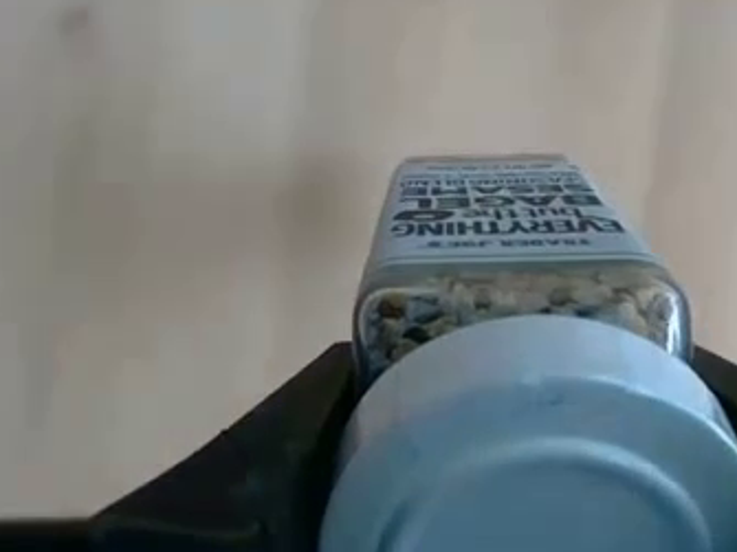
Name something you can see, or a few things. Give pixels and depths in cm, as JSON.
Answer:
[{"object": "white-lidded jar", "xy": [531, 383], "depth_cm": 6.3}]

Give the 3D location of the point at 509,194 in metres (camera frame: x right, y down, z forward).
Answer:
(0.022, -0.013, 0.110)

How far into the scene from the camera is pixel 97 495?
22.7 cm

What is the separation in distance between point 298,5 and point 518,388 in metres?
0.19

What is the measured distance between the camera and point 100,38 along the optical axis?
0.21 metres

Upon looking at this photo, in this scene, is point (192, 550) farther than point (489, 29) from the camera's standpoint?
No

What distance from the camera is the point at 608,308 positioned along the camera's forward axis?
8.0cm

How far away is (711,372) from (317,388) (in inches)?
1.96

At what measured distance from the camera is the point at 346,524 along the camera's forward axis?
2.61 inches

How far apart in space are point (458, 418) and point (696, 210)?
0.835 ft

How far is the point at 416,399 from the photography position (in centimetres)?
6.6

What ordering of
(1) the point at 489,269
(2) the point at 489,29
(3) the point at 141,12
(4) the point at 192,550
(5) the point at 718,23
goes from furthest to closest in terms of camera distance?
(5) the point at 718,23, (2) the point at 489,29, (3) the point at 141,12, (1) the point at 489,269, (4) the point at 192,550

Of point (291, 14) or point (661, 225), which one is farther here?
point (661, 225)

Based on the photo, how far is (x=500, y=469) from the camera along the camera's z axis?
6.3 cm

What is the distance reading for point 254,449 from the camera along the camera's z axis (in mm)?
73

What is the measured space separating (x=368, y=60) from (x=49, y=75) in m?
0.09

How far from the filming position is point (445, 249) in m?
0.09

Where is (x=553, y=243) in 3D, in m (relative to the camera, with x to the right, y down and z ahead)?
(0.024, -0.004, 0.091)
